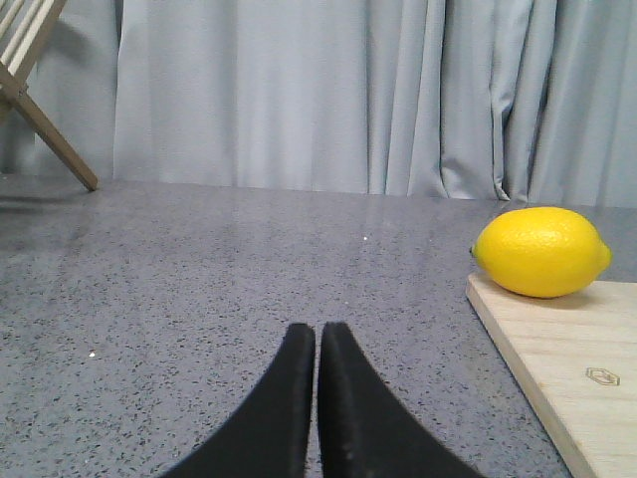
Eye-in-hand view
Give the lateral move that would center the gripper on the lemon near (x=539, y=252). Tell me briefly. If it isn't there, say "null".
15.5 centimeters right or so.
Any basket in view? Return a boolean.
False
